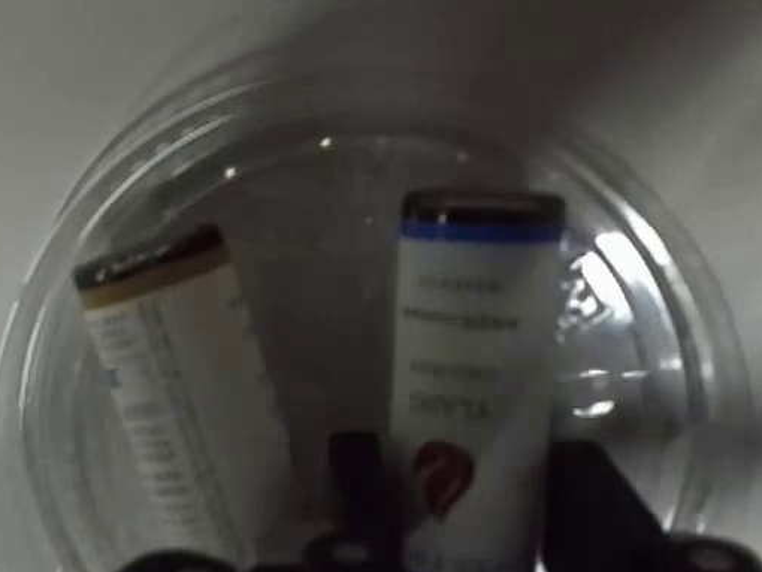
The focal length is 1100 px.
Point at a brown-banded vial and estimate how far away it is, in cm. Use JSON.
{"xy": [186, 390], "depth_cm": 16.4}
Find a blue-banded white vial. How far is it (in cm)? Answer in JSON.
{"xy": [477, 338], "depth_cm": 14.7}
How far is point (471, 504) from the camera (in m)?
0.155
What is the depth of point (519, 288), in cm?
14.6
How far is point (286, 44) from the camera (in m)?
0.177
